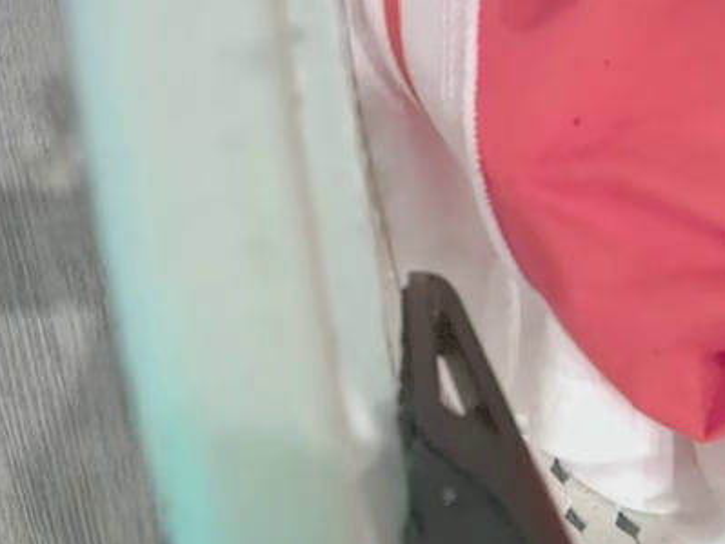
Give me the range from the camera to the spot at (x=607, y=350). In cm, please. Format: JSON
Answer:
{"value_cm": 15.3}
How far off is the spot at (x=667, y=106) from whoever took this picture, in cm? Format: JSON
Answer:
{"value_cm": 14.2}
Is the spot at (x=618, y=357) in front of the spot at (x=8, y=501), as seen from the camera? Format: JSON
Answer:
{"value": true}
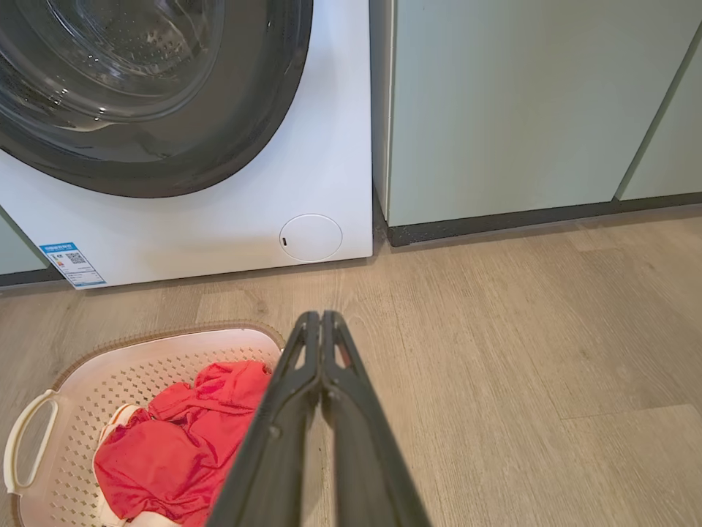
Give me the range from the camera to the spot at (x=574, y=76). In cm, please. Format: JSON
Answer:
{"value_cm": 52.6}
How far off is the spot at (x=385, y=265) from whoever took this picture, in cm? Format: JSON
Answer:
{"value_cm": 71.7}
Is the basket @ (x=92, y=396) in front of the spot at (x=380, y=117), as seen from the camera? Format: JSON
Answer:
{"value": true}
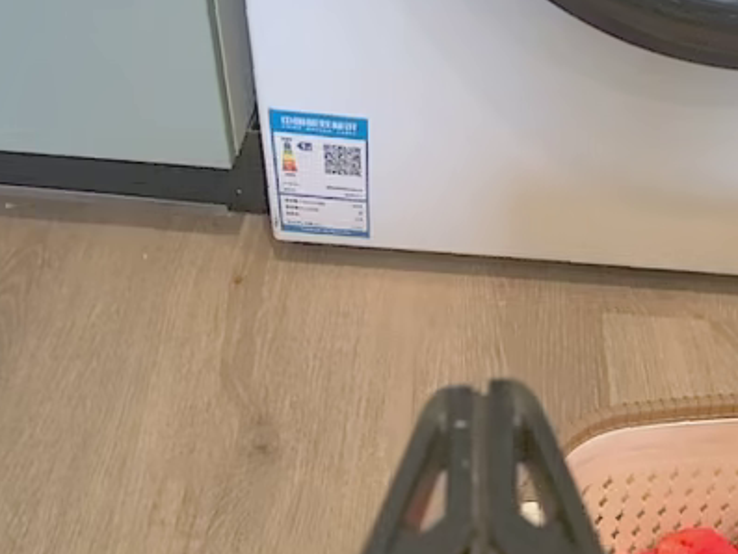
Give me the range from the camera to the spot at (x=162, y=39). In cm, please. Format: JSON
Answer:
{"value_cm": 61.3}
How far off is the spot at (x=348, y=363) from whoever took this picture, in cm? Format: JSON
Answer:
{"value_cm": 66.7}
